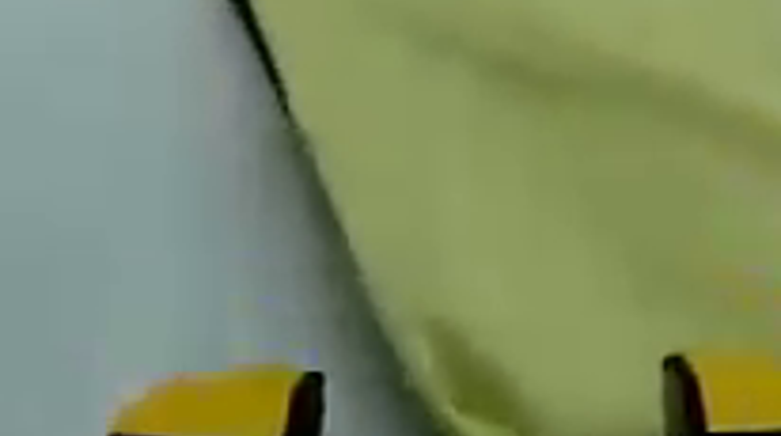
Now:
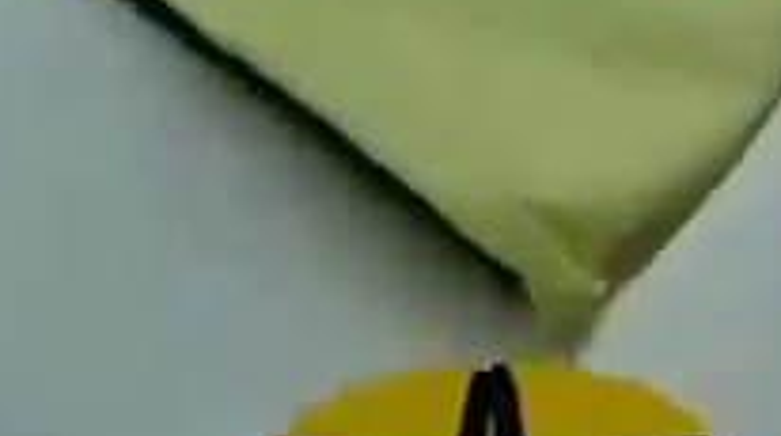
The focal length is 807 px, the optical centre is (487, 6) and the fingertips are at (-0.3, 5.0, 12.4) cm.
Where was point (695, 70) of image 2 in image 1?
[747, 338]
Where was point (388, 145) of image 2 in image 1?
[389, 298]
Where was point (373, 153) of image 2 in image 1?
[373, 299]
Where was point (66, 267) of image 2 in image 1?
[72, 266]
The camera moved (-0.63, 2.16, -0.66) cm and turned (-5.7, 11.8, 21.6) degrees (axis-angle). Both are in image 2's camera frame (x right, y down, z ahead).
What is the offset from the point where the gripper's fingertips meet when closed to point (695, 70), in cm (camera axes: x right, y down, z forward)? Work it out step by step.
In image 1: (747, 338)
Lens distortion: too large to triangulate
Depth ~ 18.8 cm
Right of the camera ~ 5.0 cm
Down from the camera ~ 1.5 cm
From the fingertips = (right, down, depth) - fingertips = (5.0, 1.5, 18.8) - (-0.3, 5.0, 12.4) = (5.3, -3.5, 6.4) cm
If I closed now, would that point be between the fingertips? no
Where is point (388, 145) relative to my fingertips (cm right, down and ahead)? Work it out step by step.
In image 1: (389, 298)
Lens distortion: too large to triangulate
Depth ~ 16.0 cm
Right of the camera = (x - centre x) * depth / focal length = (388 - 487) * 16.0 / 807 = -2.0 cm
Down from the camera = (y - centre y) * depth / focal length = (145 - 6) * 16.0 / 807 = 2.8 cm
From the fingertips = (right, down, depth) - fingertips = (-2.0, 2.8, 16.0) - (-0.3, 5.0, 12.4) = (-1.7, -2.2, 3.6) cm
If I closed now, would that point be between the fingertips? no
